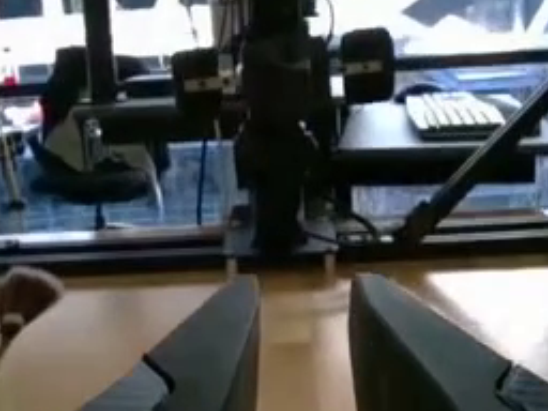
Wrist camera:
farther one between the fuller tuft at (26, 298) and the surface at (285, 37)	the surface at (285, 37)
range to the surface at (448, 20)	3116 mm
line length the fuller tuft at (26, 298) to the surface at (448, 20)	3022 mm
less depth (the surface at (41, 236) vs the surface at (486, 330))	the surface at (486, 330)
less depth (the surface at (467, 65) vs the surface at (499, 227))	the surface at (499, 227)
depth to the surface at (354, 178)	1031 mm
